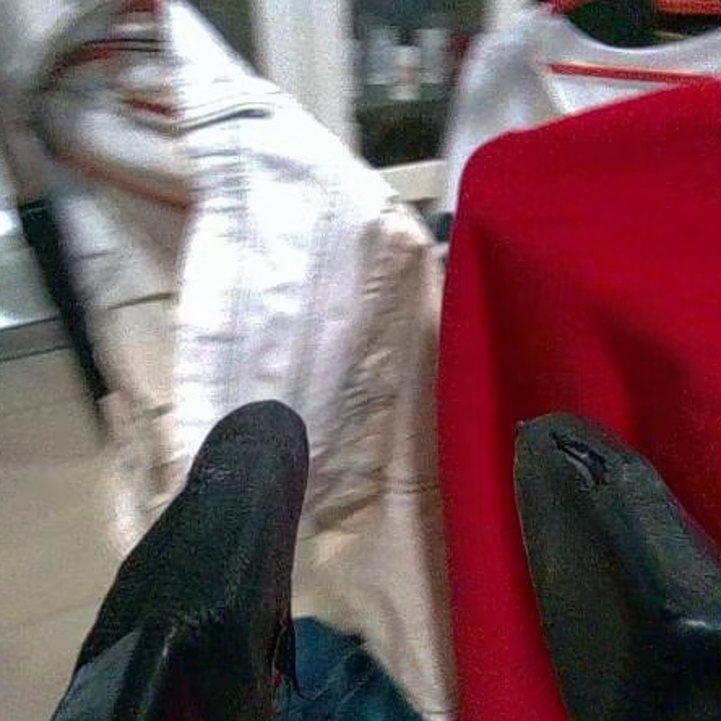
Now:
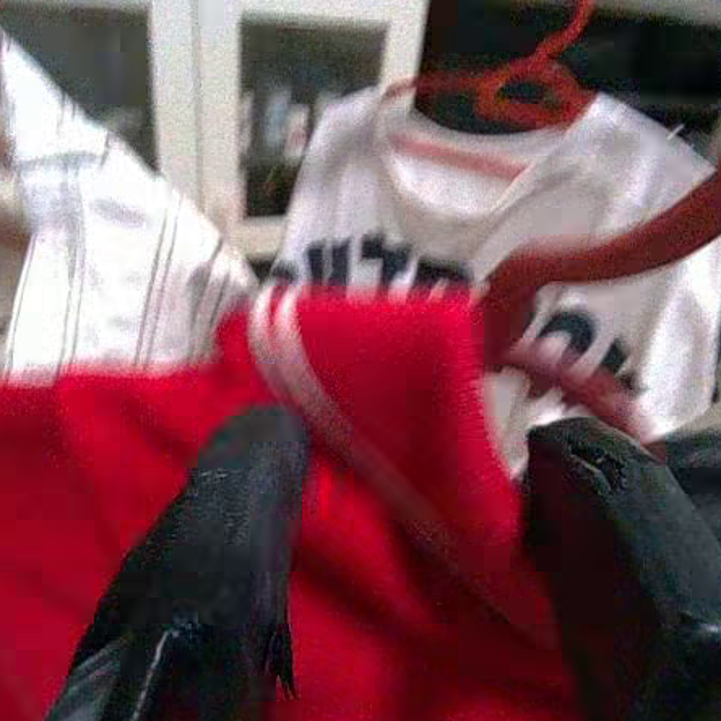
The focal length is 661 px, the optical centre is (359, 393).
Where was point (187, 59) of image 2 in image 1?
[293, 6]
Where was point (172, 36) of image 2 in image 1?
out of view
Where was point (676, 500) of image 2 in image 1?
on the gripper
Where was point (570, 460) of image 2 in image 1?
on the gripper
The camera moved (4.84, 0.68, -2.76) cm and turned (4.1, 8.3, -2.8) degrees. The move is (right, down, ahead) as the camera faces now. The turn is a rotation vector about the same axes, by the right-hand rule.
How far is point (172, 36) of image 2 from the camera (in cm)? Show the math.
In image 1: out of view, so can't triangulate
Depth by eye ≈ 89.1 cm
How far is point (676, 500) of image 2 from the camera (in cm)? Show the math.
In image 1: it moves with the camera, so can't triangulate
Depth by eye ≈ 7.1 cm
